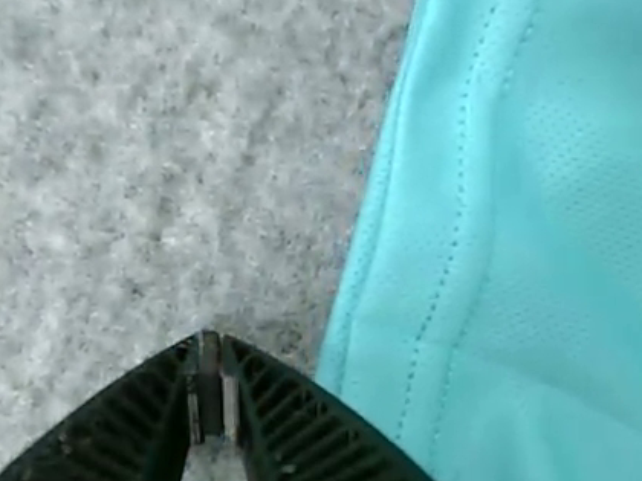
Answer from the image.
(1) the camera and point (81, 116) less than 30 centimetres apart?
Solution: Yes
